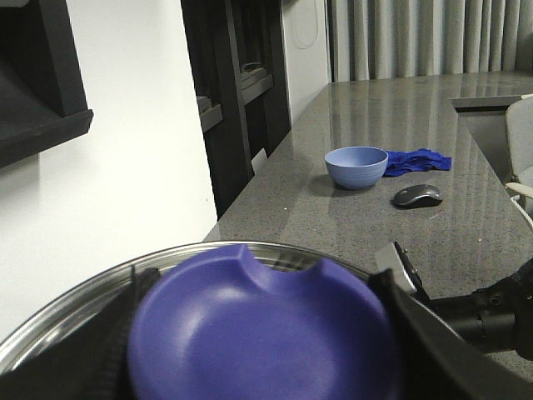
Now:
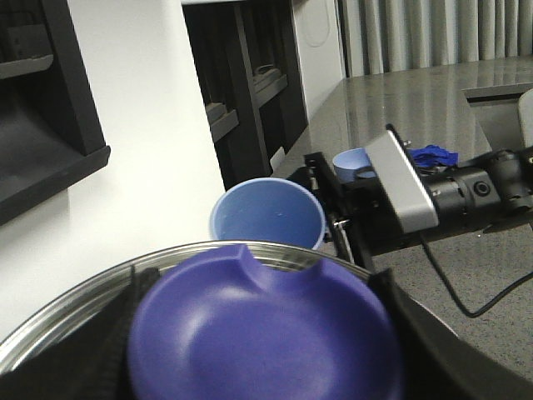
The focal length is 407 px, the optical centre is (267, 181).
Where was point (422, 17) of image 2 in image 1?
[410, 27]
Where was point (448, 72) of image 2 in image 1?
[433, 83]
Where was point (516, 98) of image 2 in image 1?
[504, 110]
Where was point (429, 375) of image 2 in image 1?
on the gripper
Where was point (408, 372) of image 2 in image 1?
on the gripper
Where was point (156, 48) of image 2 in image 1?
[147, 16]
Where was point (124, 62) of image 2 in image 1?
[111, 24]
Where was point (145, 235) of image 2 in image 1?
[124, 221]
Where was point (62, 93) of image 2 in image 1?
[39, 38]
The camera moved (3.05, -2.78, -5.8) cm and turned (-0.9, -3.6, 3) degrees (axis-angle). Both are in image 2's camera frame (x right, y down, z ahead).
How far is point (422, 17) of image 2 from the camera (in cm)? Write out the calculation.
In image 1: (410, 27)
Lens distortion: small
Without the rotation = (410, 27) rotated by (0.9, 3.6, -3) degrees = (432, 8)
Disparity in x = 432 - 422 = 10 px
Pixels from centre = 432 - 267 = 165 px
Depth = (focal length * move right - pixels from centre * move ahead) / disparity = (407 * 3.05 - 165 * (-5.8)) / 10 = (1241.35 - (-957)) / 10 = 2198.35 / 10 = 219.8 cm
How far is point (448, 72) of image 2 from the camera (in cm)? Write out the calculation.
In image 1: (433, 83)
Lens distortion: small
Without the rotation = (433, 83) rotated by (0.9, 3.6, -3) degrees = (459, 64)
Disparity in x = 459 - 448 = 11 px
Pixels from centre = 459 - 267 = 192 px
Depth = (focal length * move right - pixels from centre * move ahead) / disparity = (407 * 3.05 - 192 * (-5.8)) / 11 = (1241.35 - (-1113.6)) / 11 = 2354.95 / 11 = 214.1 cm
